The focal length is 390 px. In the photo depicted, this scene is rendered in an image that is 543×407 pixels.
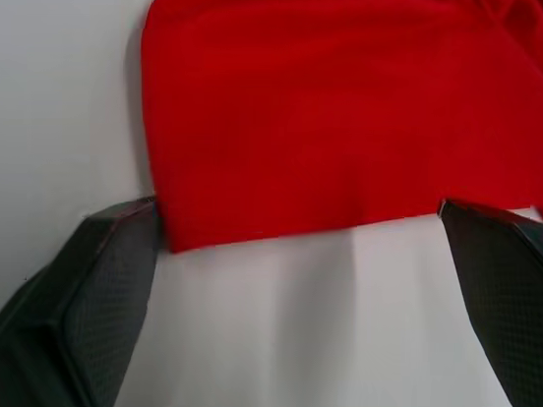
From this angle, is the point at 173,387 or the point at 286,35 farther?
the point at 286,35

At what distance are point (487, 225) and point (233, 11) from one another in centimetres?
10.3

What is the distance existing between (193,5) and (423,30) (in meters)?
0.106

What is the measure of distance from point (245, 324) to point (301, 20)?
104mm

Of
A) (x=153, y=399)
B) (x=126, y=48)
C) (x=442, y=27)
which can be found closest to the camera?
(x=153, y=399)

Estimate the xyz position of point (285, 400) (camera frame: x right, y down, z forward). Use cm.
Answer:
(0.4, 5.0, 9.7)

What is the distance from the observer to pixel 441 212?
103mm

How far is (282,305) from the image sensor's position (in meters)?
0.106

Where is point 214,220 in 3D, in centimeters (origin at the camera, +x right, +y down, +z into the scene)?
(-1.5, 0.4, 10.0)

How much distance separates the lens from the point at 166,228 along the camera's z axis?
95 mm

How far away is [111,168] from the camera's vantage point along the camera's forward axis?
9.7 cm

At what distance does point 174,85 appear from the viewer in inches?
4.35

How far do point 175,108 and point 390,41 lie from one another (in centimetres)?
10.1

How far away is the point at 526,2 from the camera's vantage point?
20.4cm

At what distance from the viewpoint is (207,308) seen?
0.096 meters

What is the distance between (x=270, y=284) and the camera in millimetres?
106

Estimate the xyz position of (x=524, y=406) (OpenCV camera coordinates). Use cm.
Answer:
(4.3, 3.5, 6.5)

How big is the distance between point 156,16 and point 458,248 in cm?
10.9

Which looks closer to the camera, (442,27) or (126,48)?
(126,48)

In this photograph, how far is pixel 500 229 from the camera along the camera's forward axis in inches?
2.83

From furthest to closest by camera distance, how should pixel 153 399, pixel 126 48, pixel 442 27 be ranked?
pixel 442 27 > pixel 126 48 > pixel 153 399
